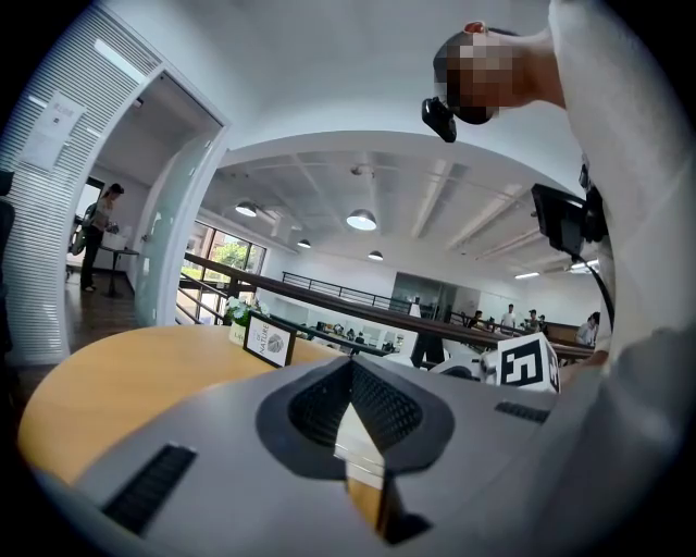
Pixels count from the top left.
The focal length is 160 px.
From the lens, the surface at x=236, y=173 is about 10 feet away.
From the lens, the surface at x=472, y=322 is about 14 feet away.
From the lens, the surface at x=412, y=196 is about 11 feet away.
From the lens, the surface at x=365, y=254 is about 19 feet away.
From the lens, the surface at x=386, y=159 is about 8 feet away.
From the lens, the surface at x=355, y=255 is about 19 feet away.
